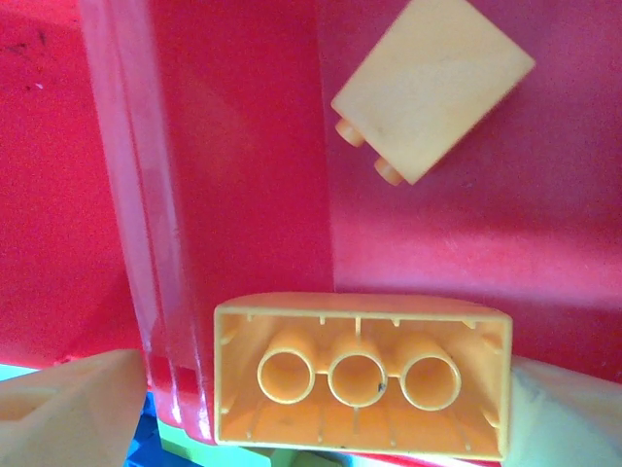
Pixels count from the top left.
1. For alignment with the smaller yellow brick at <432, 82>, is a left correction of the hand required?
no
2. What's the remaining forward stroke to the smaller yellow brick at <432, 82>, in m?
0.027 meters
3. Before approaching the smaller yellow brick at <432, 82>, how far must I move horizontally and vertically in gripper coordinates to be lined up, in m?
0.027 meters to the right, then 0.064 meters up
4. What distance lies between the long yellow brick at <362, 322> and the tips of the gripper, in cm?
2.3 centimeters
